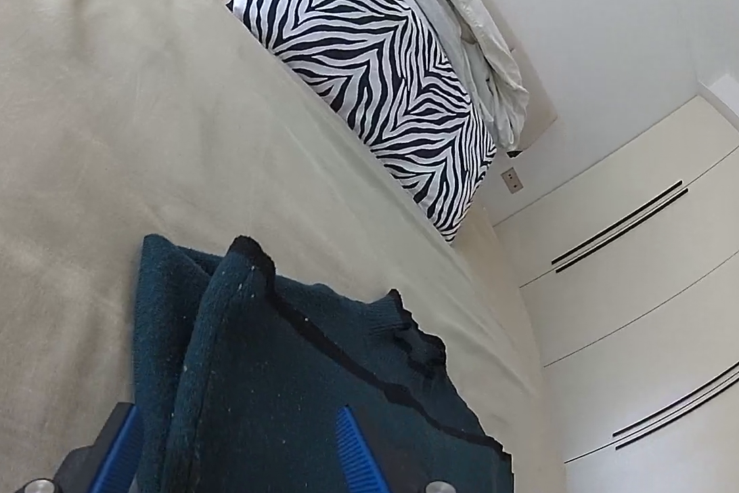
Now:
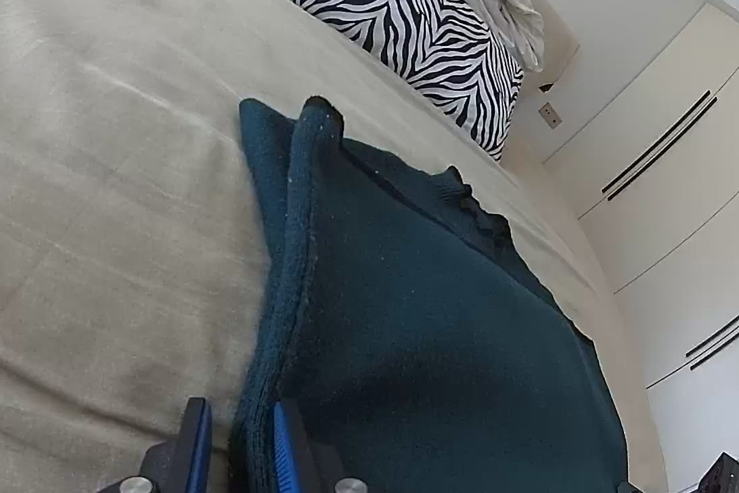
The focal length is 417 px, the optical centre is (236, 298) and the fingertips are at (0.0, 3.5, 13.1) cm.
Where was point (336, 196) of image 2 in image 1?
[244, 371]
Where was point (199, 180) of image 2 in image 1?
[58, 398]
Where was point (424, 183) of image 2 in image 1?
[357, 317]
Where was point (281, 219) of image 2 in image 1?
[161, 433]
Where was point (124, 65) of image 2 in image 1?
out of view
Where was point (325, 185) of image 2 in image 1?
[230, 364]
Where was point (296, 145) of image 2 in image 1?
[203, 315]
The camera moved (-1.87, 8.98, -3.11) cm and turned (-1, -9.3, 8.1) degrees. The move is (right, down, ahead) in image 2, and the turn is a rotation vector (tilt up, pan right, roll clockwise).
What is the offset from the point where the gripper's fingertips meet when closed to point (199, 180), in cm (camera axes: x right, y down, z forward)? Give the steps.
Match in image 1: (58, 398)
Lens distortion: large, but it has little effect on this depth
With the camera's turn undone = (58, 398) rotated by (1, 9.3, -8.1) degrees = (148, 404)
Shift in y = 404 - 180 = 224 px
Pixels from centre = 404 - 298 = 106 px
Depth = (focal length * move down - pixels from centre * move ahead) / shift = (417 * 8.98 - 106 * (-3.11)) / 224 = (3744.66 - (-329.66)) / 224 = 4074.32 / 224 = 18.2 cm
Right of the camera ~ -1.7 cm
Down from the camera ~ -5.3 cm
From the fingertips = (right, down, depth) - fingertips = (-1.7, -5.3, 18.2) - (0.0, 3.5, 13.1) = (-1.7, -8.8, 5.1) cm
Between the fingers? no
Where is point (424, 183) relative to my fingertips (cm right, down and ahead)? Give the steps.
Match in image 1: (357, 317)
Lens distortion: too large to triangulate
Depth by eye ~ 30.6 cm
Right of the camera ~ 15.3 cm
Down from the camera ~ -9.4 cm
From the fingertips = (right, down, depth) - fingertips = (15.3, -9.4, 30.6) - (0.0, 3.5, 13.1) = (15.3, -12.9, 17.5) cm
Between the fingers? no
